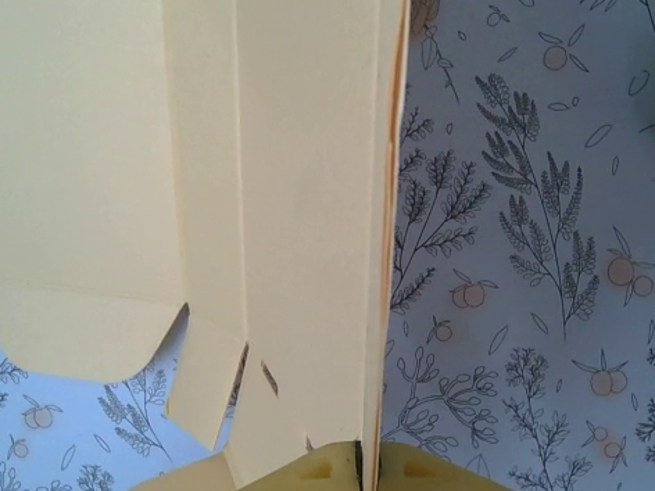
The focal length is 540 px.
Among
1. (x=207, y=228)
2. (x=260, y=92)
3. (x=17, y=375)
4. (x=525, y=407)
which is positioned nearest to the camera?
(x=260, y=92)

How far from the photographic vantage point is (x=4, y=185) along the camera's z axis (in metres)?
0.23

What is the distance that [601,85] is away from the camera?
20.8cm

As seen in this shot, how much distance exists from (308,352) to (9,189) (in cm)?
15.9

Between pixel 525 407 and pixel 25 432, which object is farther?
pixel 25 432

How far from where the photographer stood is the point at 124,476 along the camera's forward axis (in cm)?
25.0

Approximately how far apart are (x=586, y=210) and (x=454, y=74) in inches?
3.00

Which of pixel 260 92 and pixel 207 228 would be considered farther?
pixel 207 228

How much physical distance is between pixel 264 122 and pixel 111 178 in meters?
0.09

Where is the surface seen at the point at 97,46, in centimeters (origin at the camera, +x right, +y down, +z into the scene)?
(-8.5, -7.4, 20.7)

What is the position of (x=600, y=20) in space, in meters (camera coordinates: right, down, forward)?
(0.106, -0.087, 0.206)

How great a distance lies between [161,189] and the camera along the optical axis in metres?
0.21

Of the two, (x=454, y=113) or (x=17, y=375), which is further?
(x=17, y=375)

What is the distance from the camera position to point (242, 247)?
185 mm

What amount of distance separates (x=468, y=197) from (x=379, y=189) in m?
0.14

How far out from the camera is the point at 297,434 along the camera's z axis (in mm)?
151

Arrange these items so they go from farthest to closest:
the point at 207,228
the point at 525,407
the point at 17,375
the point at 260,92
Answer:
the point at 17,375, the point at 525,407, the point at 207,228, the point at 260,92

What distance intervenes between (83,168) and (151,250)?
0.134ft

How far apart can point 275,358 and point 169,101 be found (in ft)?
0.35

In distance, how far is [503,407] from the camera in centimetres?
22.5

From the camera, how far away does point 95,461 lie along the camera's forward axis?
0.822ft

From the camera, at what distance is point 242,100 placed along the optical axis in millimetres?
168

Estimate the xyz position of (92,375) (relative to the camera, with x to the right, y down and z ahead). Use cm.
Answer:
(-10.3, 5.7, 24.2)
